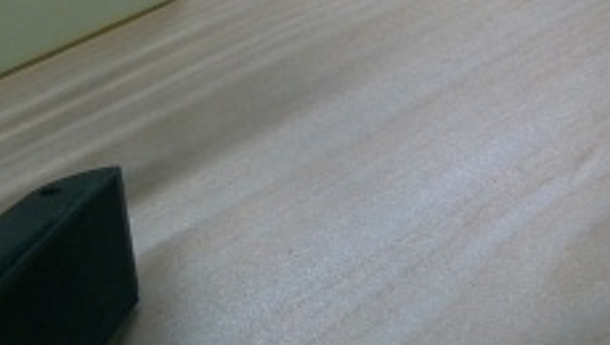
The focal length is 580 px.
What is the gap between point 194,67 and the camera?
0.12 metres

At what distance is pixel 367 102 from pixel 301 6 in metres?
0.03

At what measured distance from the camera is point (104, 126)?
0.12 m

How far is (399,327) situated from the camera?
3.66 inches

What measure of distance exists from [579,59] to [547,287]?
0.05 m

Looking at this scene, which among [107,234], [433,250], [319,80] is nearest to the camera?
[107,234]

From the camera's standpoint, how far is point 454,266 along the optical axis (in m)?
0.10

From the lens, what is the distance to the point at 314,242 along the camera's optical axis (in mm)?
102

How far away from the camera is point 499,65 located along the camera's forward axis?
0.12 meters

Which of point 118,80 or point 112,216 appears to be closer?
point 112,216

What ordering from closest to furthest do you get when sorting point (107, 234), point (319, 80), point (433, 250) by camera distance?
1. point (107, 234)
2. point (433, 250)
3. point (319, 80)

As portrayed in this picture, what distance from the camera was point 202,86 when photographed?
12.1cm

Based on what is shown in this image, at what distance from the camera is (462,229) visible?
100mm

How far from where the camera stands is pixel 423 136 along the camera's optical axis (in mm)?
111

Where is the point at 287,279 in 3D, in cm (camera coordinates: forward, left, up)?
(9.9, 0.3, -1.8)

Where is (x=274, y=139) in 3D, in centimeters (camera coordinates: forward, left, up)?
(11.3, 0.6, 0.7)

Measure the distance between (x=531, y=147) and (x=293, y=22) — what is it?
58mm

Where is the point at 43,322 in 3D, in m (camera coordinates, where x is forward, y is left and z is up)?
(0.066, 0.028, -0.016)

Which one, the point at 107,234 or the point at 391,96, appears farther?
the point at 391,96

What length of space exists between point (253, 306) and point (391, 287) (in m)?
0.02

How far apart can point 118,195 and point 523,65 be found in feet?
0.28

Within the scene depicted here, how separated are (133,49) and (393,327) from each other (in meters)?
0.08
